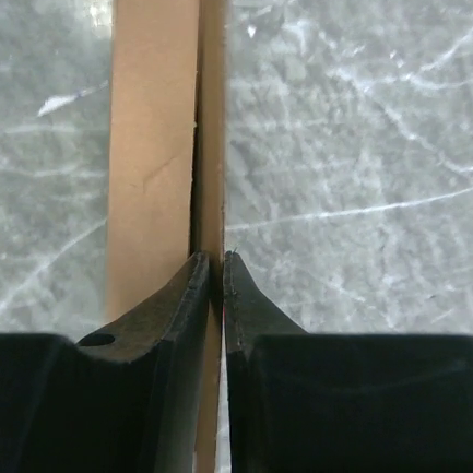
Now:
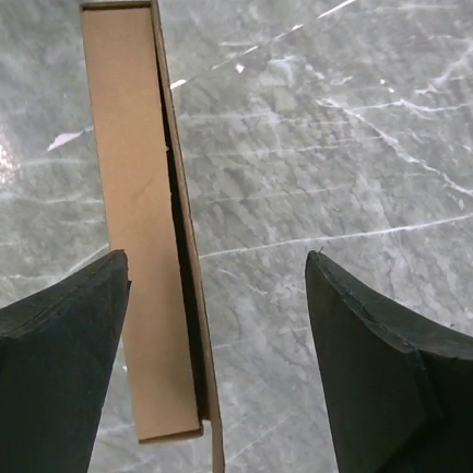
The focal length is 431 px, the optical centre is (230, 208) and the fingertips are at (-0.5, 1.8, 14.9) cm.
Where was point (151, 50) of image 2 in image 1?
[195, 4]
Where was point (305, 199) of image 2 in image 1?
[309, 175]
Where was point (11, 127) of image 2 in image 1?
out of view
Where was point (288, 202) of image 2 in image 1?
[292, 178]
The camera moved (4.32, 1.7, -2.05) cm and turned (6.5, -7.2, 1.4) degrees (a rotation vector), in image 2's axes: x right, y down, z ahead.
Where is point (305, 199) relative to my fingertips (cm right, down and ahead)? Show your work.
In image 1: (309, 175)
Lens distortion: small
Corrected for the turn = (309, 175) rotated by (-6.5, 7.2, -1.4) degrees = (366, 221)
Shift in x = 366 - 305 = 61 px
Pixels from centre = 366 - 230 = 136 px
Depth = (focal length × move right - pixels from centre × move ahead) / shift = (431 × 4.32 - 136 × (-2.05)) / 61 = (1861.92 - (-278.8)) / 61 = 2140.72 / 61 = 35.1 cm
Right of the camera = (x - centre x) × depth / focal length = (305 - 230) × 35.1 / 431 = 6.1 cm
Down from the camera = (y - centre y) × depth / focal length = (199 - 208) × 35.1 / 431 = -0.7 cm
From the fingertips = (right, down, depth) - fingertips = (6.1, -0.7, 35.1) - (-0.5, 1.8, 14.9) = (6.6, -2.5, 20.2) cm
If I closed now, would that point be between the fingertips? no
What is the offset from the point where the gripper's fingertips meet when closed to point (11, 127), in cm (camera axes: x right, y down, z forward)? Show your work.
In image 1: out of view, so can't triangulate
Depth ≈ 29.6 cm
Right of the camera ≈ -15.2 cm
Down from the camera ≈ -5.6 cm
From the fingertips = (right, down, depth) - fingertips = (-15.2, -5.6, 29.6) - (-0.5, 1.8, 14.9) = (-14.7, -7.4, 14.7) cm
If I closed now, would that point be between the fingertips? no
